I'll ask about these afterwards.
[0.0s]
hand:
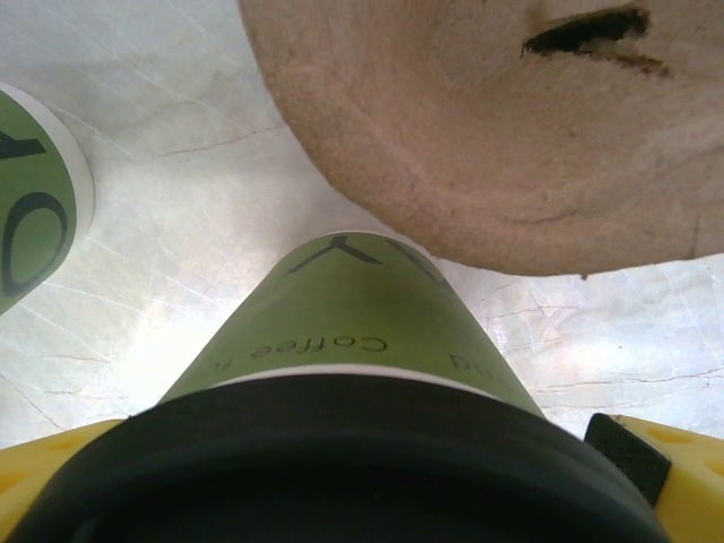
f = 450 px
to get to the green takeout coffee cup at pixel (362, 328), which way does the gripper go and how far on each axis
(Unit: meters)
0.000 to the left, 0.031 up, 0.005 back
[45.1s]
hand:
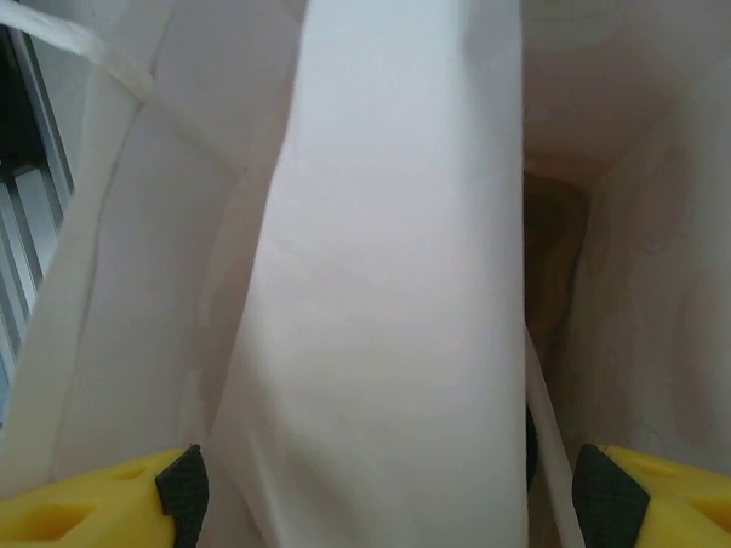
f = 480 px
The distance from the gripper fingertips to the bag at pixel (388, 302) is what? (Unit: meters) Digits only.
0.034
